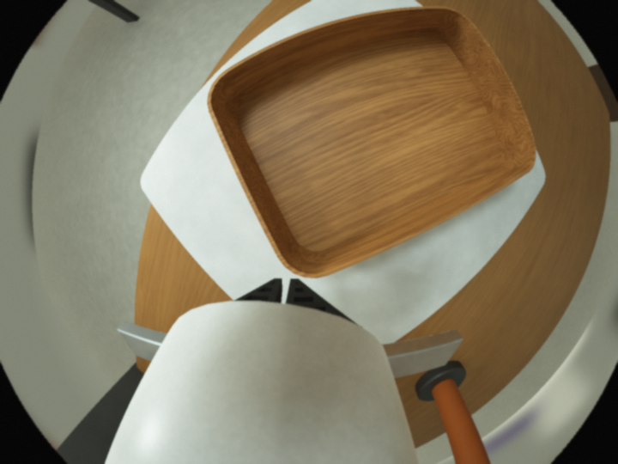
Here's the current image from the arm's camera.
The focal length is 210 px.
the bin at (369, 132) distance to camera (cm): 17.4
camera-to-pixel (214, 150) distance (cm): 19.4
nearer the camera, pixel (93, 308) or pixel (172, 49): pixel (172, 49)
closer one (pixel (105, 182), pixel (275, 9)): pixel (275, 9)
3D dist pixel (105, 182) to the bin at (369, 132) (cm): 159.8
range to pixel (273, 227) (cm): 15.9
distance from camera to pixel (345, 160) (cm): 18.3
